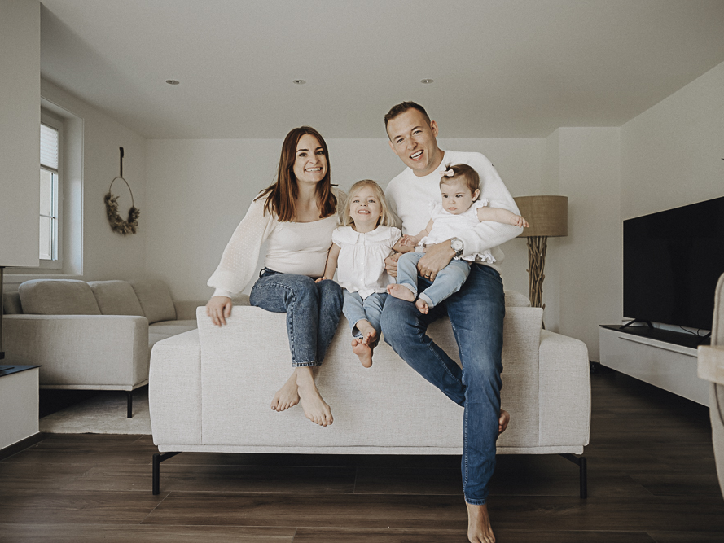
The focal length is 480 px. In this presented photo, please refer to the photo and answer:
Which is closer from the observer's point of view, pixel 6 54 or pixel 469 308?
pixel 469 308

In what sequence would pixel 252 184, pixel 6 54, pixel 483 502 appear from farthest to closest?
pixel 252 184 > pixel 6 54 > pixel 483 502

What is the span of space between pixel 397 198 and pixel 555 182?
11.2 ft

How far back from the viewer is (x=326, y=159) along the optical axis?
6.99 feet

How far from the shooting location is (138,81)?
12.1 feet

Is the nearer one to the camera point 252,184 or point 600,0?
point 600,0

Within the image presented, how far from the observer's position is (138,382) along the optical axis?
9.11ft

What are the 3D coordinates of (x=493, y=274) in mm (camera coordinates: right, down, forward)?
(476, 12, 1709)

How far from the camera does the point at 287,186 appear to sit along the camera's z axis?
205 cm

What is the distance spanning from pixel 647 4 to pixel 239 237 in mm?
2539

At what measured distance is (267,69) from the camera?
11.3ft

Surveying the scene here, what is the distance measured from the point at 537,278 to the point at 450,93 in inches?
78.0

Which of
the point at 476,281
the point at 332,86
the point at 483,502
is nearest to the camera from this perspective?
the point at 483,502

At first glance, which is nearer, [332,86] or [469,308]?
[469,308]

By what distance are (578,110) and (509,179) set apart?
3.73 ft

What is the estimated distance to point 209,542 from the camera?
4.55 ft

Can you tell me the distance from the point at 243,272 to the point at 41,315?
1660mm

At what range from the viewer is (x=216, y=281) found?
1854 millimetres

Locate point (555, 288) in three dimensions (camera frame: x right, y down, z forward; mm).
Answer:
(2028, 180, 4967)

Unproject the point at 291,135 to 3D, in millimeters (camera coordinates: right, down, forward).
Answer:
(-314, -604, 2119)

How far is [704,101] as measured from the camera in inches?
136

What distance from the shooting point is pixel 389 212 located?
6.52 feet

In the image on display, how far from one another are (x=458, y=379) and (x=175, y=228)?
4.60 metres
